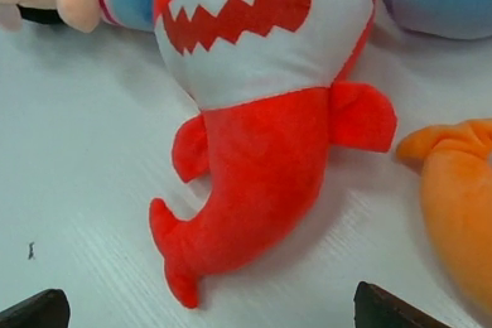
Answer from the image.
left or right of the jaws: the red shark seen at (x=265, y=8)
Reply in plain English.
Easy: right.

